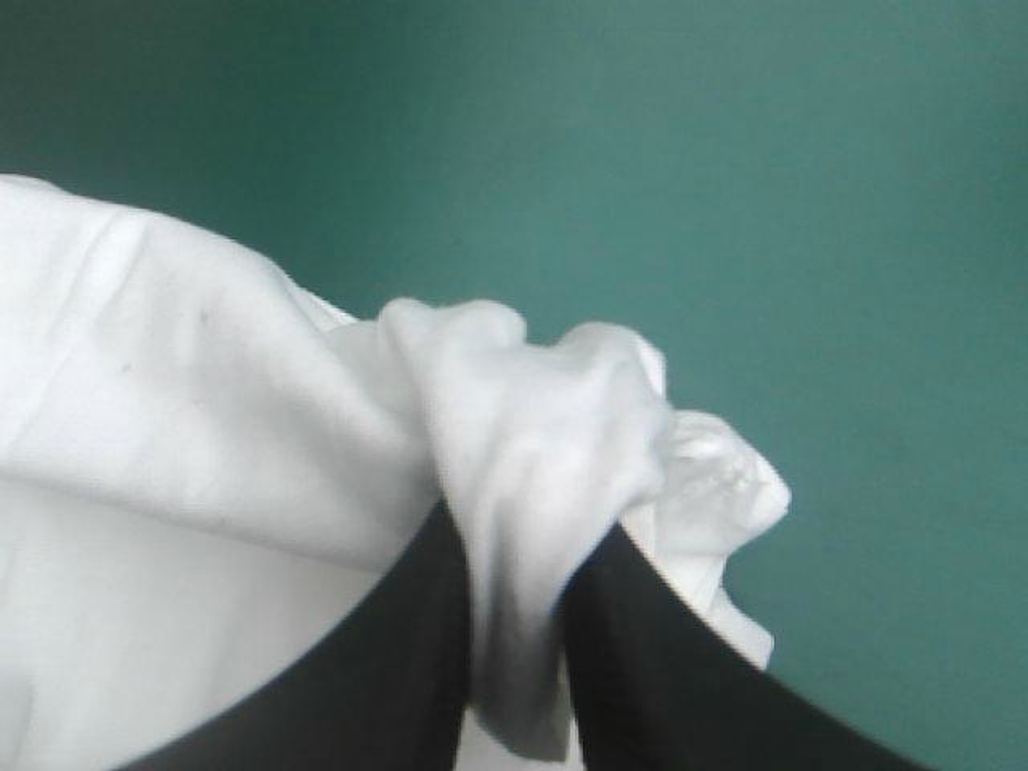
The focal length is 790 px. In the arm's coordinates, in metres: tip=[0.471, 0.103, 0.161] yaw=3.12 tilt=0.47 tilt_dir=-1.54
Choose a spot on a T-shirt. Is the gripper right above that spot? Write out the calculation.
T-shirt: pixel (530, 452)
Spot straight below the gripper: (521, 557)
Gap right in the image ~ 0.001 m
Gap up in the image ~ 0.017 m
Image right, in the arm's axes = (cos(yaw), sin(yaw)) = (cos(3.12), sin(3.12)) = (-1.000, 0.022)
Image up, in the arm's axes = (-sin(yaw), cos(yaw)) = (-0.022, -1.000)
Move = gap right * image right + gap up * image up = 0.001 * (-1.000, 0.022) + 0.017 * (-0.022, -1.000) = (-0.001, -0.017) m
New position = tip + move = (0.471, 0.103) + (-0.001, -0.017) = (0.470, 0.086) m
Distance to move = sqrt((-0.001)**2 + (-0.017)**2) = 0.017 m
Lined up (within 0.02 m)? 0.017 < 0.02, so yes
